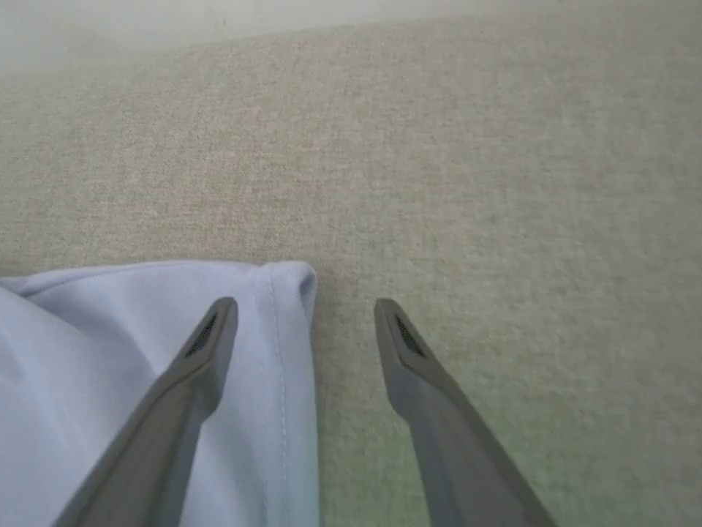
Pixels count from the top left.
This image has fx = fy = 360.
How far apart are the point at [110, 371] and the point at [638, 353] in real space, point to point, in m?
The distance of the point at [110, 371] from the point at [638, 353] is about 0.172 meters.
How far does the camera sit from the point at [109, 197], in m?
The z-distance from the camera to the point at [109, 197] is 0.159 meters.
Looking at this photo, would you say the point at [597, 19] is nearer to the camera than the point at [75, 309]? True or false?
false
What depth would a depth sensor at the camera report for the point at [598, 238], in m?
Relative to the camera, the point at [598, 238] sits at a depth of 0.136 meters.
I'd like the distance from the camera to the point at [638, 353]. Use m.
The camera sees the point at [638, 353] at a depth of 0.121 meters.
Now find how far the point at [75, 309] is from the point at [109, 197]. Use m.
The point at [109, 197] and the point at [75, 309] are 0.061 meters apart.
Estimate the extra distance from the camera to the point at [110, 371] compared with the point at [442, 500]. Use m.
Along the optical axis, the point at [110, 371] lies beyond the point at [442, 500] by 0.050 meters.
